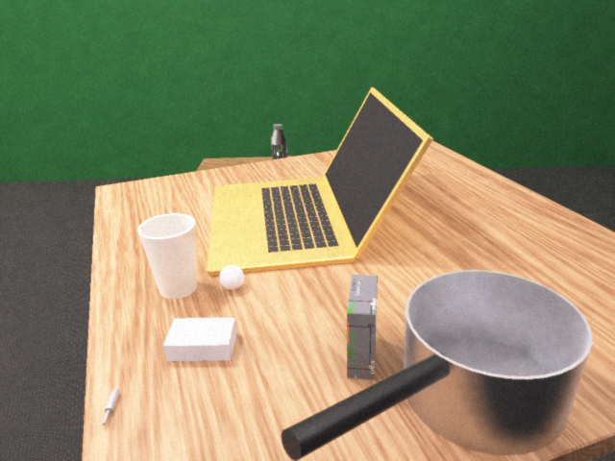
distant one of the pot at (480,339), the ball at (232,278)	ball
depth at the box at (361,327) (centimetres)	52
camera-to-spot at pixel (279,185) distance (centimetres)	103
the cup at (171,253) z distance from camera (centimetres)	67
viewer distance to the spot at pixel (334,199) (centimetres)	94
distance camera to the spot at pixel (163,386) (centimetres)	56
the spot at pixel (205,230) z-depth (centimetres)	89
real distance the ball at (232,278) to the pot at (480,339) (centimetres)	33
